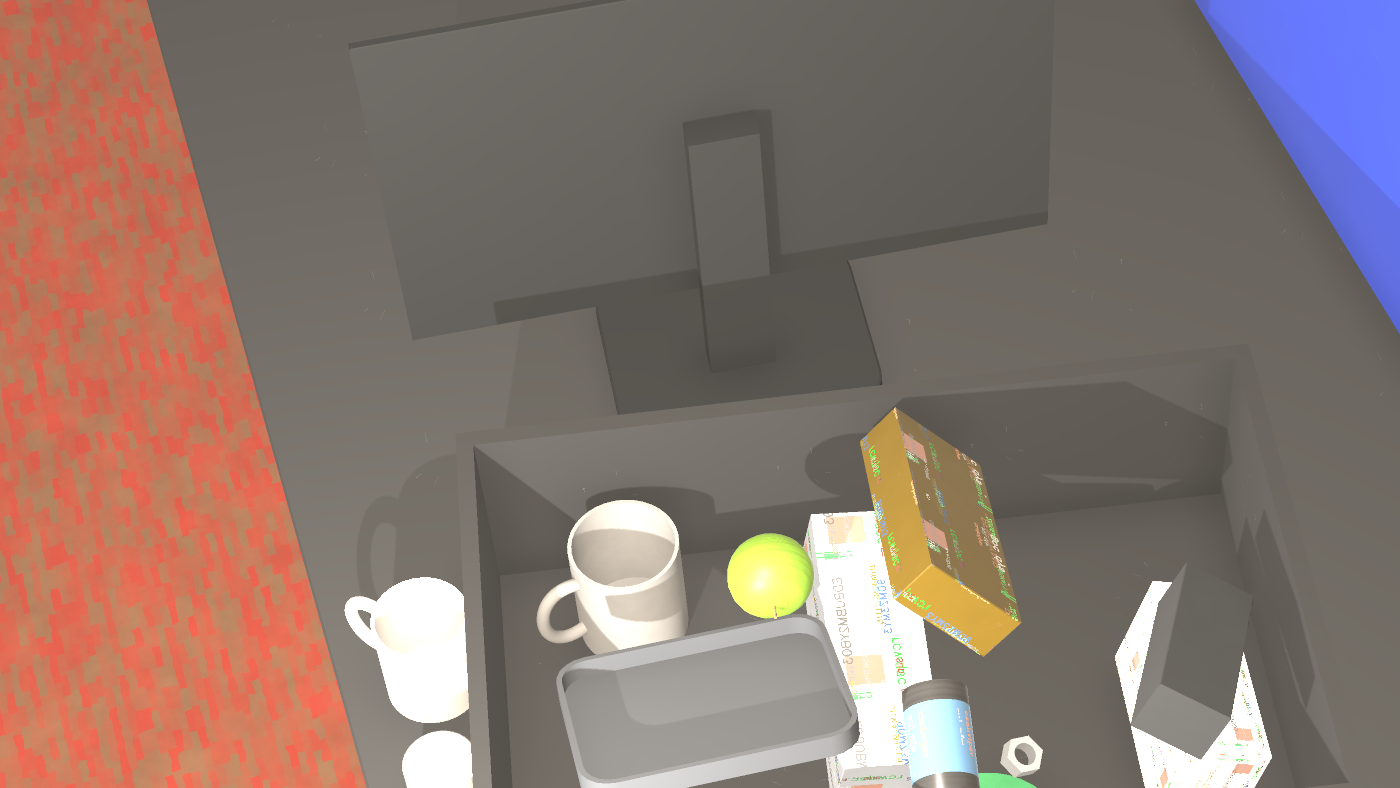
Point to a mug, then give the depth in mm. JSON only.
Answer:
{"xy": [418, 646], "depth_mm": 2330}

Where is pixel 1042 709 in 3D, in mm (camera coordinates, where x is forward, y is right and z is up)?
(2257, 258, -238)

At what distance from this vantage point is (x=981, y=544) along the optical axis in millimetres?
2166

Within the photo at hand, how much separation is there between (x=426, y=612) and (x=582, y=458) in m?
0.17

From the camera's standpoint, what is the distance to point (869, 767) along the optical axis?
2118 millimetres

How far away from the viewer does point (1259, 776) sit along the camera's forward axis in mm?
2112

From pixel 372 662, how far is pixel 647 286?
0.38 metres

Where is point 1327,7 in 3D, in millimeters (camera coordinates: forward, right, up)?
(2426, 508, 313)

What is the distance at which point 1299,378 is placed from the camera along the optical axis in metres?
2.45

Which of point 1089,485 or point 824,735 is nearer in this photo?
point 824,735

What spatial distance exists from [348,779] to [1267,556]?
4.195ft

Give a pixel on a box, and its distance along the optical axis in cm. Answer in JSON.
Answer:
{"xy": [866, 645], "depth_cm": 216.3}

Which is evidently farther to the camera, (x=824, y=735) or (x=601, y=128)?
(x=601, y=128)

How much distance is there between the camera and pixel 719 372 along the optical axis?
2.48 meters

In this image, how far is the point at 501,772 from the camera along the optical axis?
2152mm

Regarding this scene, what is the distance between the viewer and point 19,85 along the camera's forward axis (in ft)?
12.71

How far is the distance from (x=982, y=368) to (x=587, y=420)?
0.39 m

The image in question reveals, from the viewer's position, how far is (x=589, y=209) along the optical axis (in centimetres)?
234.1

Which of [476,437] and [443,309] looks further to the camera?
[443,309]
